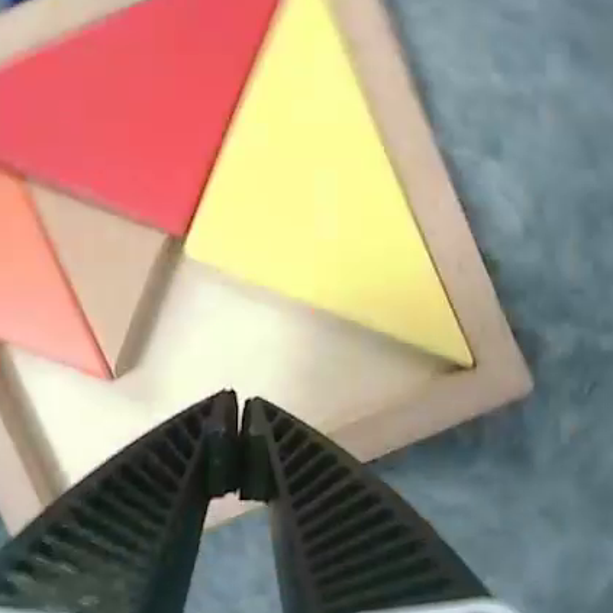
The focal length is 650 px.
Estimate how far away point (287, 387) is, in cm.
15.0
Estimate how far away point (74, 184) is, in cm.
14.3
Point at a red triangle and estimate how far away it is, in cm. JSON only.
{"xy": [115, 113], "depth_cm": 14.2}
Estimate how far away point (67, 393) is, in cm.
15.2
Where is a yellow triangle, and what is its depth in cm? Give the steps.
Position in the image: (305, 218)
Opposite edges: (187, 244), (389, 162)
Span in the image = √((389 − 187)² + (244 − 162)²) = 218 px
Physical span ≈ 4.7 cm
Depth = focal length × physical span / span in the image = 650 × 4.7 / 218 = 14.0 cm
